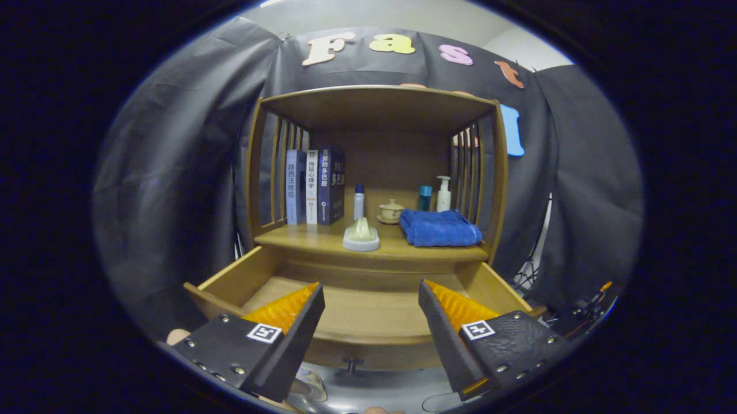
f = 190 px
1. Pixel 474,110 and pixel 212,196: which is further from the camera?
pixel 212,196
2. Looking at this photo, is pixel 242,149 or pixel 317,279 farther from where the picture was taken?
pixel 242,149
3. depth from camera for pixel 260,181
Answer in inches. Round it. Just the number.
29
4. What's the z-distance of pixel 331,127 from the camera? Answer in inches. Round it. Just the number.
23
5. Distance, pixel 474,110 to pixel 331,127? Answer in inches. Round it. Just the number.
19
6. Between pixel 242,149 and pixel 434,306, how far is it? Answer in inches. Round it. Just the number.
35
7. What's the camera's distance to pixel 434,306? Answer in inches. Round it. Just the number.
4
